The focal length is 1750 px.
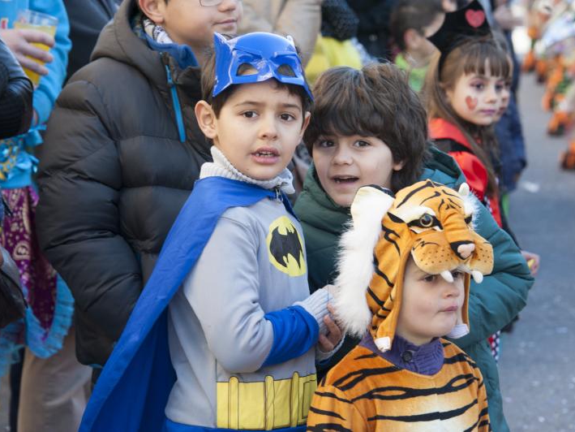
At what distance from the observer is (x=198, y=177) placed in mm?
5814

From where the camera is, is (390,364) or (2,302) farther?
(2,302)

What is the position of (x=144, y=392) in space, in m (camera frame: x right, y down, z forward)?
(-0.39, 0.48, 4.73)

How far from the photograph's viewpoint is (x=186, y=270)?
4.44 meters

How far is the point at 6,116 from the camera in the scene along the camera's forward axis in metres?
5.62

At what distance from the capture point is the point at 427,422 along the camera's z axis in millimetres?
4441

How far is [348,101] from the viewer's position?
211 inches

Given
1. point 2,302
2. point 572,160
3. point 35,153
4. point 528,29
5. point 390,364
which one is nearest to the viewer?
point 390,364

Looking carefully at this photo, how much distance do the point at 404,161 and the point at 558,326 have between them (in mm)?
6641

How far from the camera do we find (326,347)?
477cm

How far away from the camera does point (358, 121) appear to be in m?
5.36

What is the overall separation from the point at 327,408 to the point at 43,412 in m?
3.32

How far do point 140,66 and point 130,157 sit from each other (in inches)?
13.7

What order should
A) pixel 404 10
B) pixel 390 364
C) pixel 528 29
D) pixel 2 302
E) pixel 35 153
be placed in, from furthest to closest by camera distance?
pixel 528 29 > pixel 404 10 > pixel 35 153 > pixel 2 302 > pixel 390 364

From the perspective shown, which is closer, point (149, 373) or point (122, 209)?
point (149, 373)

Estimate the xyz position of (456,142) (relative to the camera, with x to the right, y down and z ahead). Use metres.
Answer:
(0.71, -0.31, 7.36)

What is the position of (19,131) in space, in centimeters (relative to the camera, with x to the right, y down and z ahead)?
(-90, -28, 587)

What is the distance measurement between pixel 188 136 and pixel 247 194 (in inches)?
48.0

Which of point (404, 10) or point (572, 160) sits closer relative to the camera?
point (404, 10)

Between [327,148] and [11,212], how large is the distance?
1579 mm

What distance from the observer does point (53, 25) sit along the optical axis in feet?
21.7

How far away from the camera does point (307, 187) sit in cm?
571

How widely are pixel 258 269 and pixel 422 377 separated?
1.67 ft
